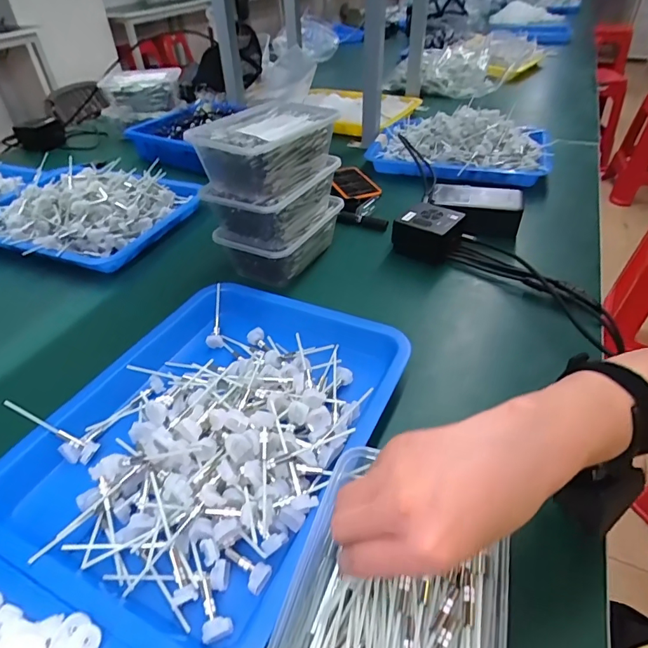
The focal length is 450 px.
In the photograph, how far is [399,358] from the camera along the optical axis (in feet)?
1.458

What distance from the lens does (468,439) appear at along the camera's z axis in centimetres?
23.8

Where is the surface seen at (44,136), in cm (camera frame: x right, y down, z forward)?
(-61.9, -41.5, 100.1)

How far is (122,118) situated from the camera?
988 mm

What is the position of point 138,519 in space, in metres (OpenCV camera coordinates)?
(-0.134, 0.141, 0.326)

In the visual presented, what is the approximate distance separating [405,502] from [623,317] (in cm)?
152.3

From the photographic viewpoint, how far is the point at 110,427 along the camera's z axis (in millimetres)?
402

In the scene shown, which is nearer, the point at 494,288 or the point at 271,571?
the point at 271,571

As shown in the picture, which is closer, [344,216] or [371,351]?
[371,351]

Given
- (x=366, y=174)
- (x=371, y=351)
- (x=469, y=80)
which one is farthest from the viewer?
(x=469, y=80)

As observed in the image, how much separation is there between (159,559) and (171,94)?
974 millimetres

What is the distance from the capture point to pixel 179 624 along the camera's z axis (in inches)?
11.59

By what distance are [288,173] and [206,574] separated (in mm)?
411

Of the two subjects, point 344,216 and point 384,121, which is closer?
point 344,216

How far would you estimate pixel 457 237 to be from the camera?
63.9cm

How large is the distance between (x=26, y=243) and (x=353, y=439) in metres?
0.533

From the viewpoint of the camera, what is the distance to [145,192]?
710 mm

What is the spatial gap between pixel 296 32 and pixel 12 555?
1.175m

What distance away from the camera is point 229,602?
0.302 m

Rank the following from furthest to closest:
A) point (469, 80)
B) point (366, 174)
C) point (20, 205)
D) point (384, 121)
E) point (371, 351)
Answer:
1. point (469, 80)
2. point (384, 121)
3. point (366, 174)
4. point (20, 205)
5. point (371, 351)

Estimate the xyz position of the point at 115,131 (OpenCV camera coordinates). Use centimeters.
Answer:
(-47.0, -43.3, 101.6)

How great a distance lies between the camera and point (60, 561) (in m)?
0.307

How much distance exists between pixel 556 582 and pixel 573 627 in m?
0.024
